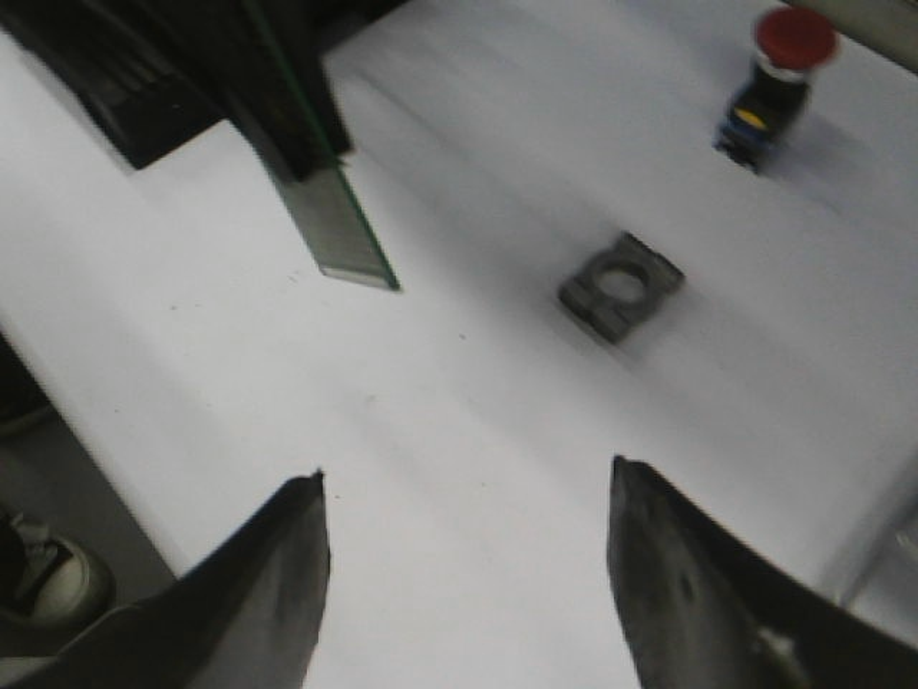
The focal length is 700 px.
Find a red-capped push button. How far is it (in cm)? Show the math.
Pixel: (798, 39)
Endpoints: (755, 38), (836, 38)
Size in pixels = 836 - 755 = 81 px
Physical size: about 3.7 cm
Distance = focal length * physical size / size in pixels = 700 * 3.7 / 81 = 32.0 cm
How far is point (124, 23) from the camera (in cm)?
15.9
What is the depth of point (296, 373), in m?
0.346
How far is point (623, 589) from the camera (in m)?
0.108
